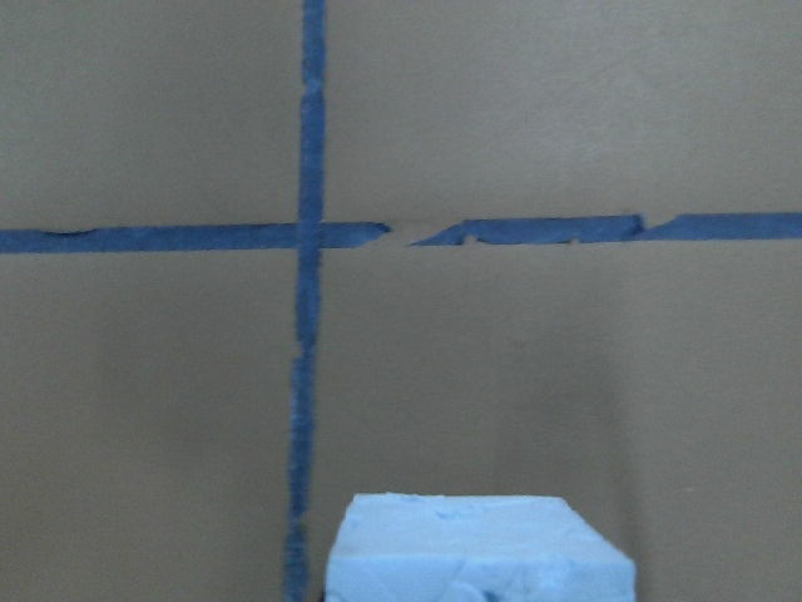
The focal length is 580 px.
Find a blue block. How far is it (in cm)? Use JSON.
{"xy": [405, 548], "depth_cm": 10.8}
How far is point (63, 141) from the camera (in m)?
0.241
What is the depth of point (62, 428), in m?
0.225
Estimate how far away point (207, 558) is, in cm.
21.4
